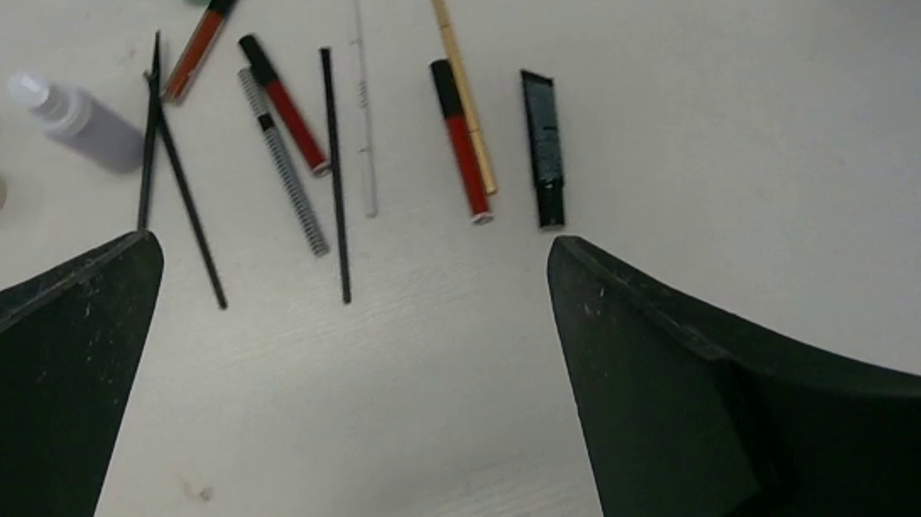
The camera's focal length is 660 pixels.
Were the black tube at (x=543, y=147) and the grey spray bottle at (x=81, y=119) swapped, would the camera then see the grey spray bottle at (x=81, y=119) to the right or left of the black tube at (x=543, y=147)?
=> right
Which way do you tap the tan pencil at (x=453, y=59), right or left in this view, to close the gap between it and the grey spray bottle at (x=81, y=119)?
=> left
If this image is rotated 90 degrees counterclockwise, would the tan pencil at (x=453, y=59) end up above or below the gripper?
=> above
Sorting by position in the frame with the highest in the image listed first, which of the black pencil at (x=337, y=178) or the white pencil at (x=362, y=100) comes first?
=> the white pencil
